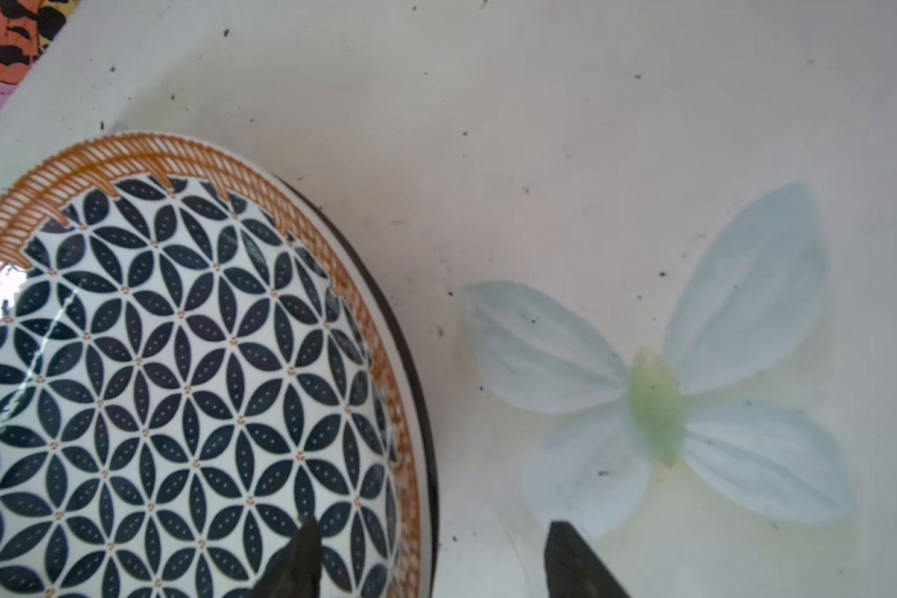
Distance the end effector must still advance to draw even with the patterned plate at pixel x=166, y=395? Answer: The patterned plate at pixel x=166, y=395 is 65 millimeters ahead.
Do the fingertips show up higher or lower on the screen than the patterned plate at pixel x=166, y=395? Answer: The fingertips are lower in the photo.
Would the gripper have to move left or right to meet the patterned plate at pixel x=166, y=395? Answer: Left, that's it.
